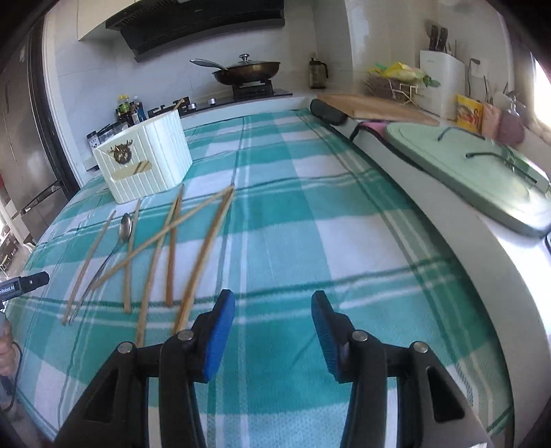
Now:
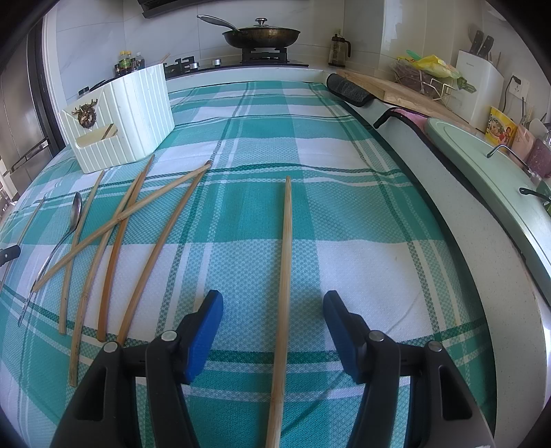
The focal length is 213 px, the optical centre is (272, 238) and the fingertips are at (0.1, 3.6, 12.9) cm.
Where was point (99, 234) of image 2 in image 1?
[155, 239]
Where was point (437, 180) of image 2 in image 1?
[397, 169]
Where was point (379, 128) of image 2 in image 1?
[353, 140]
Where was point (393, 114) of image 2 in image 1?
[361, 128]
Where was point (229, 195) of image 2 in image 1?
[251, 204]
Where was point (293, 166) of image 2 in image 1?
[294, 179]
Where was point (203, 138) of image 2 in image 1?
[220, 168]
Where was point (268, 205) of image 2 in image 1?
[281, 206]
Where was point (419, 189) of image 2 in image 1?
[388, 178]
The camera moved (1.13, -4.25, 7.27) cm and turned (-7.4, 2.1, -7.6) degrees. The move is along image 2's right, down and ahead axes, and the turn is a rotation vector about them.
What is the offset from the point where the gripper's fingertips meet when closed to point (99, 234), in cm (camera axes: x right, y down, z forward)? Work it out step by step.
Same point in image 1: (155, 239)
Lens distortion: too large to triangulate
Estimated depth ≈ 14.3 cm
Right of the camera ≈ -15.4 cm
Down from the camera ≈ -0.4 cm
From the fingertips = (right, down, depth) - fingertips = (-15.4, -0.4, 14.3) - (0.1, 3.6, 12.9) = (-15.5, -4.0, 1.4) cm
Would the fingertips close on that exact spot? no
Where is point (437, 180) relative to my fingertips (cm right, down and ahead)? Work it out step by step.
Same point in image 1: (397, 169)
Lens distortion: too large to triangulate
Estimated depth ≈ 14.3 cm
Right of the camera ≈ 15.0 cm
Down from the camera ≈ -5.2 cm
From the fingertips = (right, down, depth) - fingertips = (15.0, -5.2, 14.3) - (0.1, 3.6, 12.9) = (14.9, -8.8, 1.4) cm
Would the fingertips close on that exact spot? no
